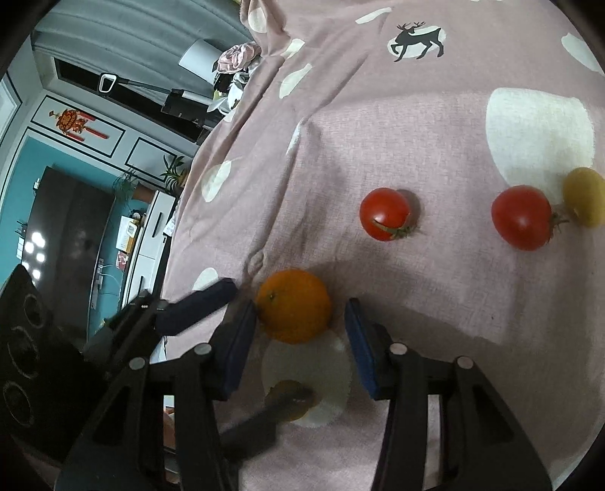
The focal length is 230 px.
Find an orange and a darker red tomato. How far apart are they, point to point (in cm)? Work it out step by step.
Orange: at (293, 300), depth ≈ 11.2 cm
Darker red tomato: at (385, 208), depth ≈ 10.6 cm
Gap across the image ≈ 6.3 cm
Depth gap = 11.2 - 10.6 = 0.6 cm
Straight-line distance = sqrt(gap across the image^2 + depth gap^2) = sqrt(6.3^2 + 0.6^2) = 6.3 cm
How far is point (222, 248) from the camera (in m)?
0.247
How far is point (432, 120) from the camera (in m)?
0.099
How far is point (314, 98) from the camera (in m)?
0.217
